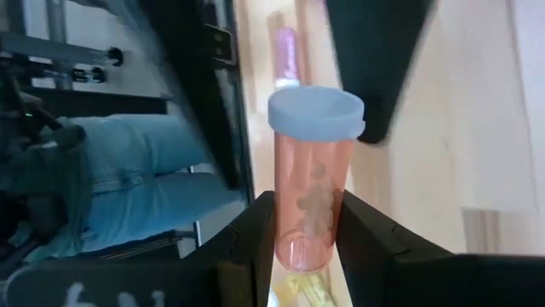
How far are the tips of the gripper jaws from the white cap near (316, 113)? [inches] about 1.9 inches
